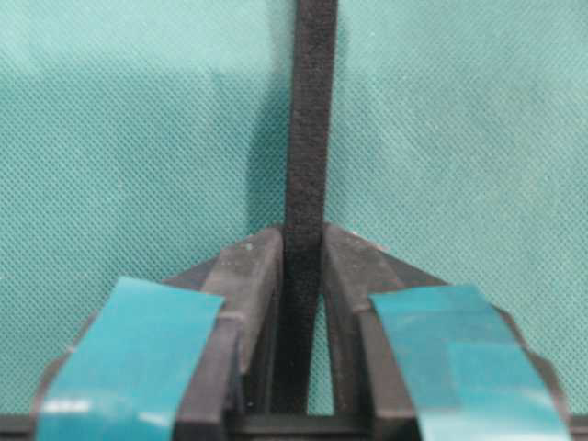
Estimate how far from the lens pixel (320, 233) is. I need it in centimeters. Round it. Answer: 14 cm
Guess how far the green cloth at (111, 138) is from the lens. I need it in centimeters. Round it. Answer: 14 cm
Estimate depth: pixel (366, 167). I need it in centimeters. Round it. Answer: 14 cm
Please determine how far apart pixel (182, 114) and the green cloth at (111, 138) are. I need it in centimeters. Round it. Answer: 2 cm
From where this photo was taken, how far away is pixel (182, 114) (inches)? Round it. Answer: 6 in
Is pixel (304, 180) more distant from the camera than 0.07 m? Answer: yep
